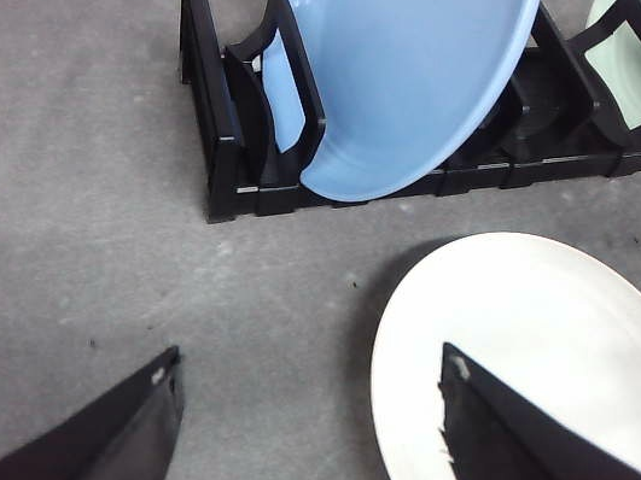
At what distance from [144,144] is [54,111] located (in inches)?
2.22

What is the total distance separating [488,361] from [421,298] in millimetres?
55

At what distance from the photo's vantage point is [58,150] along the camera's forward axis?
0.323 m

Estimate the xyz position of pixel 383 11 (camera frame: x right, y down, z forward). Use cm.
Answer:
(3.5, -12.9, 30.9)

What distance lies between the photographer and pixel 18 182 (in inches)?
12.09

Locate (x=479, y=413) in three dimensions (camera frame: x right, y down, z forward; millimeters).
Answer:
(29, 31, 101)

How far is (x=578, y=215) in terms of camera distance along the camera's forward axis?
0.397 metres

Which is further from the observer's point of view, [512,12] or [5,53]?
[5,53]

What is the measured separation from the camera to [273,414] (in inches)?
11.17

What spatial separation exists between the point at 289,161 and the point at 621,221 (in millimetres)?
255

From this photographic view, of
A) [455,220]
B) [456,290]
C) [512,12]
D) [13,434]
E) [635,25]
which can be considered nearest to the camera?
[512,12]

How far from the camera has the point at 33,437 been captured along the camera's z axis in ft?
0.828

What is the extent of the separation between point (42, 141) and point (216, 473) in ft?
0.698

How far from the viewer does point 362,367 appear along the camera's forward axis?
1.009ft

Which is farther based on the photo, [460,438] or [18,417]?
[18,417]

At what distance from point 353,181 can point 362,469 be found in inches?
5.92

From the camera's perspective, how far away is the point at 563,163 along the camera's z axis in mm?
389

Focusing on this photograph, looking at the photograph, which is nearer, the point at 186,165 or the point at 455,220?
the point at 186,165

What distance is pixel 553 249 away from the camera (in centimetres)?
34.6

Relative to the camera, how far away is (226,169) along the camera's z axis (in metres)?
0.282

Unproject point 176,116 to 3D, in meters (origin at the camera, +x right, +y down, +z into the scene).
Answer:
(-0.093, -0.081, 0.355)

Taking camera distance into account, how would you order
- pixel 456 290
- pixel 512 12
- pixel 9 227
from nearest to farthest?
pixel 512 12
pixel 9 227
pixel 456 290

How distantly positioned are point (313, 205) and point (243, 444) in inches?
5.76
